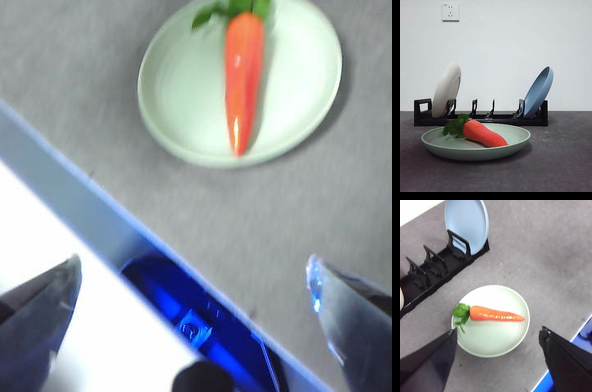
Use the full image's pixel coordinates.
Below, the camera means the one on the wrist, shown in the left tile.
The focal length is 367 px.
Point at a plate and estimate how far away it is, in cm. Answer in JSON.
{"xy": [174, 90], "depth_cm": 39.7}
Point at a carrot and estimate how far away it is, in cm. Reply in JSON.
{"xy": [243, 77], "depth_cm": 34.4}
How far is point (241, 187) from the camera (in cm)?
35.0
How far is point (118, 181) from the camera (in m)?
0.380
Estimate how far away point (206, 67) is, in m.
0.395
